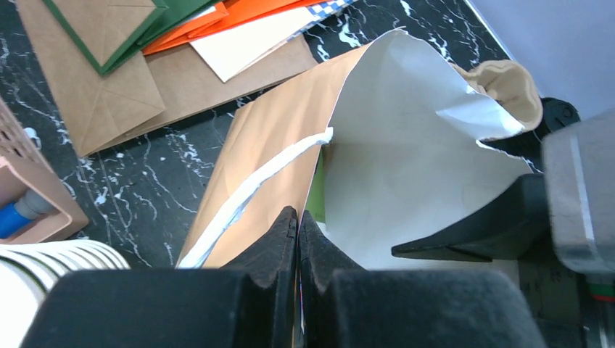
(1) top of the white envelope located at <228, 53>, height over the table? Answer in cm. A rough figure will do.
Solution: 5 centimetres
